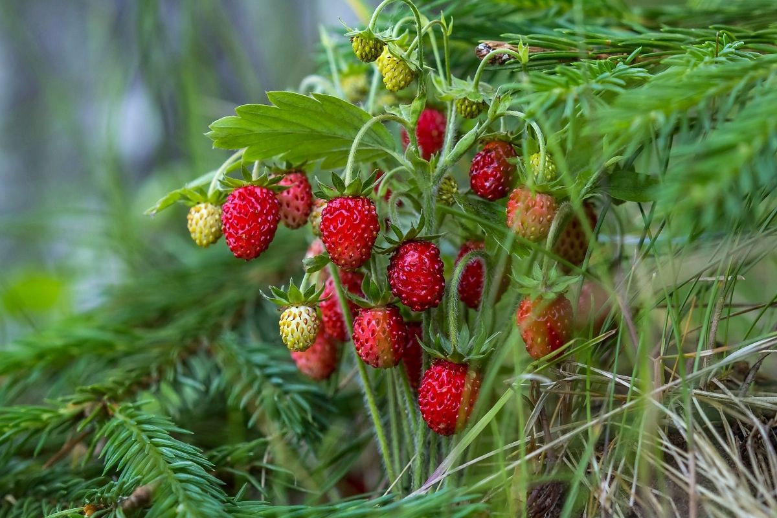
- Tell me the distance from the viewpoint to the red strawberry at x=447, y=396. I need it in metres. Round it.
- 0.19 m
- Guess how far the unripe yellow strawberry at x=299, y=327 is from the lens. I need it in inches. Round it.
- 8 in
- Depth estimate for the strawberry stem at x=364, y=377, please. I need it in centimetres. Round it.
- 21 cm
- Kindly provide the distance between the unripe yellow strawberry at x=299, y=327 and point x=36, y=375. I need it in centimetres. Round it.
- 11 cm
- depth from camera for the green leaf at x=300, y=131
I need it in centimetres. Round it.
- 20 cm
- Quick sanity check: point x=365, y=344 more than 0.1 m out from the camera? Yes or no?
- Yes
